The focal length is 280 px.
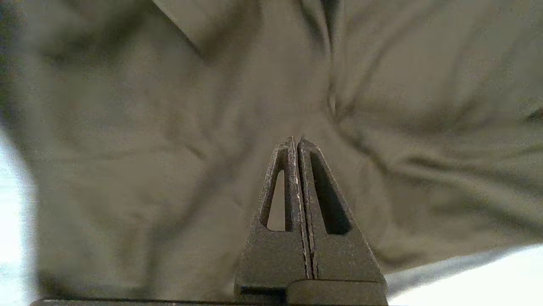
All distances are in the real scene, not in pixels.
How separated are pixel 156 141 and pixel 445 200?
208 millimetres

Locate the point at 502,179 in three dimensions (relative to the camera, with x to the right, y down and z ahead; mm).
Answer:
(174, 17, 206)

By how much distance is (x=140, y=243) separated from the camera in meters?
0.172

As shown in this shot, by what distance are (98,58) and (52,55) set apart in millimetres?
24

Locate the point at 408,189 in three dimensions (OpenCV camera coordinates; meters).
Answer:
(0.100, 0.024, 0.200)

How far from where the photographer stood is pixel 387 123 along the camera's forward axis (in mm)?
194

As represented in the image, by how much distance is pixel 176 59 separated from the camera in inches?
6.48

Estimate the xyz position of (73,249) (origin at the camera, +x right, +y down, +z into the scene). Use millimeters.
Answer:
(-125, 58, 171)

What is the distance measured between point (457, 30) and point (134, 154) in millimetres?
237

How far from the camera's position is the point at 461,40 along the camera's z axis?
0.196m

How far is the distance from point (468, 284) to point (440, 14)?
0.205 meters

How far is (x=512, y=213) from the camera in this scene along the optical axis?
0.208m

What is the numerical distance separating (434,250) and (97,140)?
0.242 meters

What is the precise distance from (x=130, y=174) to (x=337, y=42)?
157 millimetres

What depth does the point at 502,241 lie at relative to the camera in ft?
0.692

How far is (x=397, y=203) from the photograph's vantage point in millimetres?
199

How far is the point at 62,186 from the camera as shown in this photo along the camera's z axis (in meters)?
0.168

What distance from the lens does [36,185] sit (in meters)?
0.166
